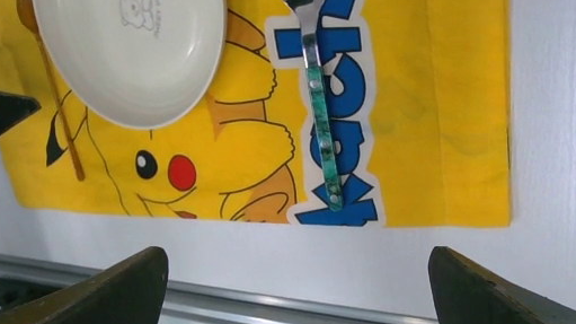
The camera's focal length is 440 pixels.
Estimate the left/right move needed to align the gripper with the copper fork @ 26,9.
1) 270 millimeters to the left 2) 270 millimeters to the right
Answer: 1
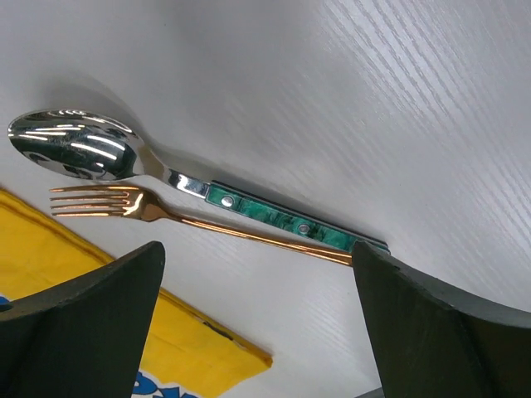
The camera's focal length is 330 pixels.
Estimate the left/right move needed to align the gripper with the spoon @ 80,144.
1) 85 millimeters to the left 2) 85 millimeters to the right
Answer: 1
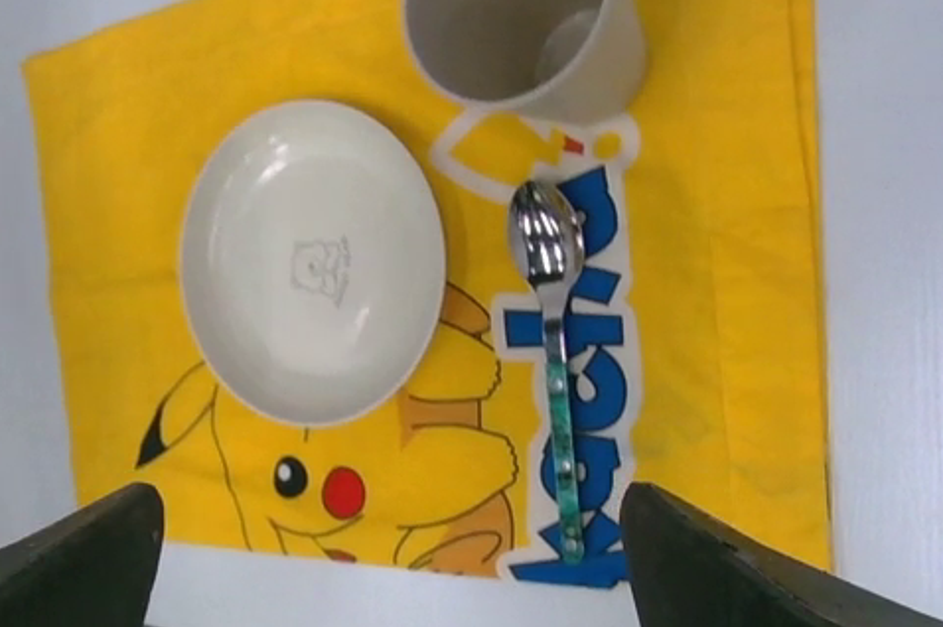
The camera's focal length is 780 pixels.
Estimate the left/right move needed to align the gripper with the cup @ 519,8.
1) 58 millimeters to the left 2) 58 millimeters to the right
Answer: 2
